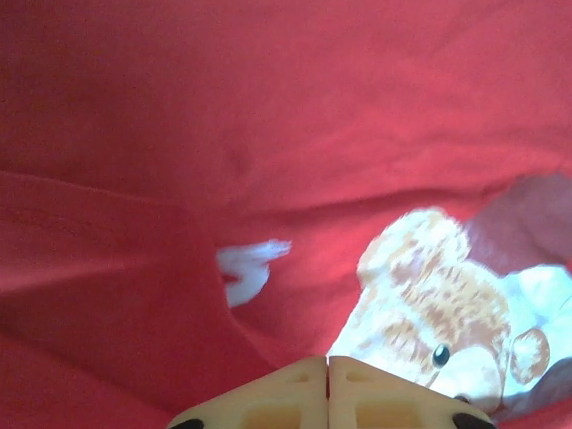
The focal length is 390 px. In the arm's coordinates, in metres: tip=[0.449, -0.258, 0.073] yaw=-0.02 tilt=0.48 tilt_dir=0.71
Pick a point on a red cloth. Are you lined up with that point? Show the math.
Red cloth: pixel (302, 118)
Where the gripper would land: (275, 308)
Offset right in the image ≈ 0.012 m
Offset up in the image ≈ 0.067 m
Image right, in the arm's axes = (cos(yaw), sin(yaw)) = (cos(-0.02), sin(-0.02)) = (1.000, -0.020)
Image up, in the arm's axes = (-sin(yaw), cos(yaw)) = (0.020, 1.000)
Move = offset right × image right + offset up × image up = 0.012 × (1.000, -0.020) + 0.067 × (0.020, 1.000) = (0.013, 0.067) m
Target = tip + move = (0.449, -0.258) + (0.013, 0.067) = (0.462, -0.191) m
Distance to move = √(0.013² + 0.067²) = 0.068 m
Lined up (within 0.02 m)? 0.068 ≥ 0.02, so no
